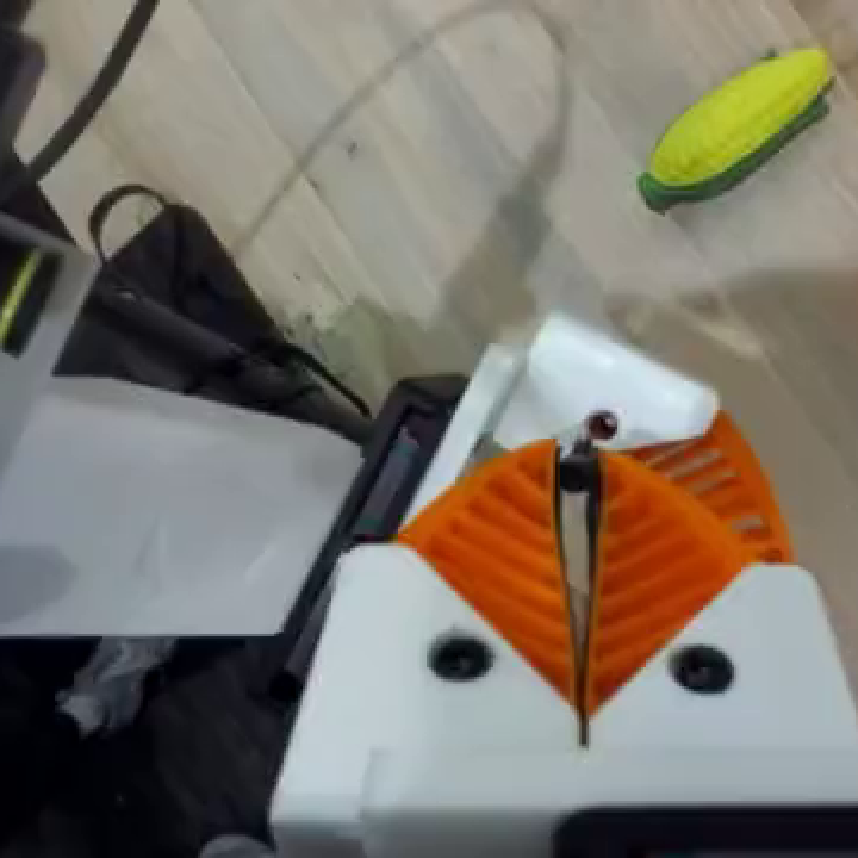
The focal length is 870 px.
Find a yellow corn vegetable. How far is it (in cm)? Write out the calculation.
Position in the image: (766, 106)
Endpoints: (646, 198), (826, 58)
Size in pixels = sqrt((826 - 646)^2 + (198 - 58)^2) = 228 px
True size: about 9.0 cm
Distance = focal length * true size / size in pixels = 870 * 9.0 / 228 = 34.3 cm
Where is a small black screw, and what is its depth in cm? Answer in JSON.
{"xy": [701, 666], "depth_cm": 13.0}
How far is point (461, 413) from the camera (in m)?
0.225
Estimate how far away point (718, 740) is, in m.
0.113
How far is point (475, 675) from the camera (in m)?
0.129
